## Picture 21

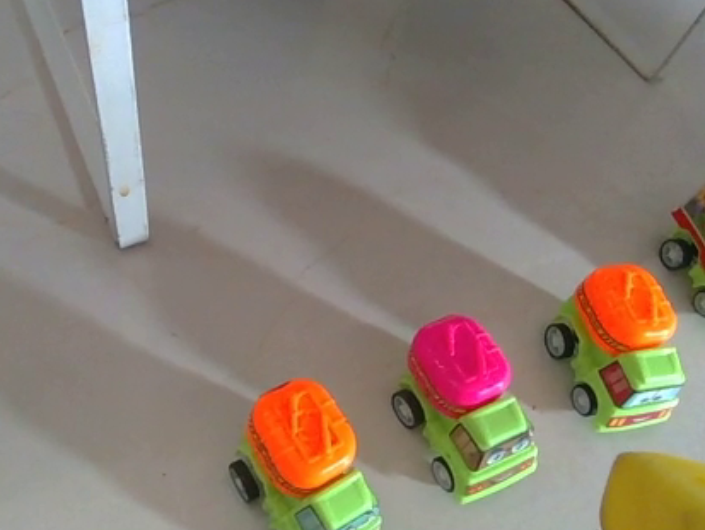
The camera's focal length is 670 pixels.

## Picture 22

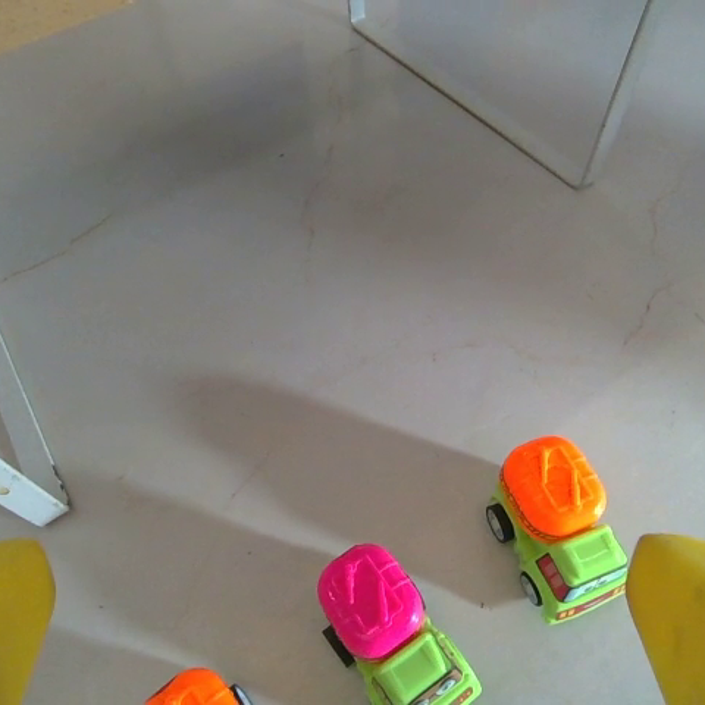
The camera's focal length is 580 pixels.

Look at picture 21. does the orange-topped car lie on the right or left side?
right
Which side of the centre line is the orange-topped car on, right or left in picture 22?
right
